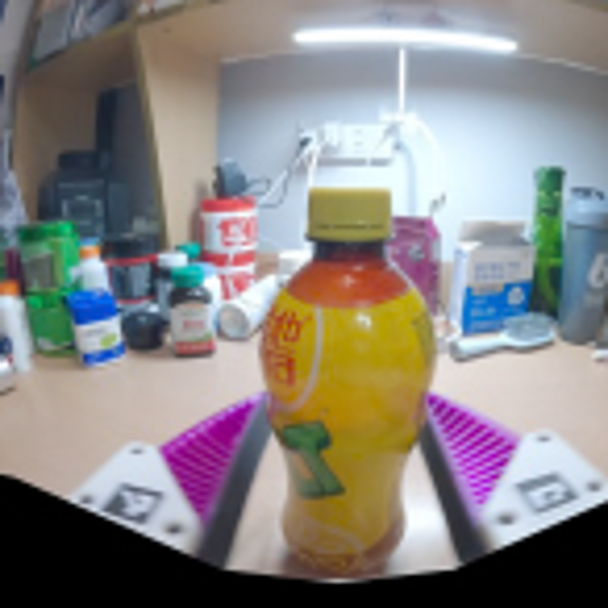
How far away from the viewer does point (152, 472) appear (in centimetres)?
9.0

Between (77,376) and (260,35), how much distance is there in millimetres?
551

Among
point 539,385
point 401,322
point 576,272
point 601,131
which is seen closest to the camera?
point 401,322

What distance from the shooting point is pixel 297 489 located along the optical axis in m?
0.149

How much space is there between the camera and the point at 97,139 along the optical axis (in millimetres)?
716

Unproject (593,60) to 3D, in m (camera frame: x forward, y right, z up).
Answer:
(0.355, 0.490, 0.398)

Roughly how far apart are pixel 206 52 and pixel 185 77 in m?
0.064

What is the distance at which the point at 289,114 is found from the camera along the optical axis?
2.279 feet

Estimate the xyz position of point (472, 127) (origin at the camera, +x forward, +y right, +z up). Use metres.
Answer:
(0.611, 0.336, 0.349)

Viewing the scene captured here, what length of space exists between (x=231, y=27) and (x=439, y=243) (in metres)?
0.451

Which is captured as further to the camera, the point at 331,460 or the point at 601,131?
the point at 601,131

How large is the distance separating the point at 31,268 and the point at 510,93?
89.1 centimetres

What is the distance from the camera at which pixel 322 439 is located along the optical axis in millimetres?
122

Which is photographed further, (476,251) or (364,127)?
(364,127)

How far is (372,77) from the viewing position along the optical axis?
0.625 m

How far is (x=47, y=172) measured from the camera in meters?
0.594

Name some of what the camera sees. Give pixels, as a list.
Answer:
- wooden desk (39,422)
- strip light (406,39)

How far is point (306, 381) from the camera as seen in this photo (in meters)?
0.116
